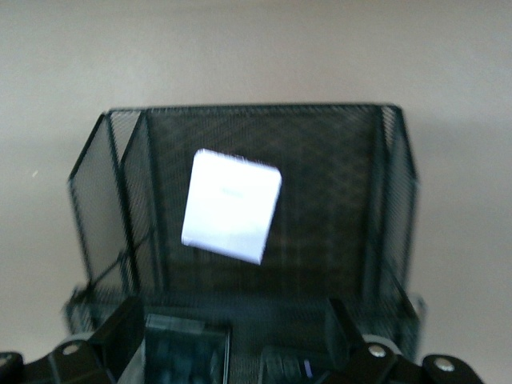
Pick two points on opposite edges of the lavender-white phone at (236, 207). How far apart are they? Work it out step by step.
Physical span ≈ 7.4 cm
Opposite edges: (187, 195), (272, 217)
Apparent span = √((272 − 187)² + (217 − 195)²) = 88 px
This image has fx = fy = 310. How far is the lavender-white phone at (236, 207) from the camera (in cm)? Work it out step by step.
Depth = focal length × physical span ÷ apparent span = 310 × 7.4 ÷ 88 = 26.1 cm
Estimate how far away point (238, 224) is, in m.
0.262
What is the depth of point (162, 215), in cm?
36.3
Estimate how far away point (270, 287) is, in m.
0.373
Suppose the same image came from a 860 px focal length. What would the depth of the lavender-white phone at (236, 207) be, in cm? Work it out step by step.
Depth = focal length × physical span ÷ apparent span = 860 × 7.4 ÷ 88 = 72.3 cm
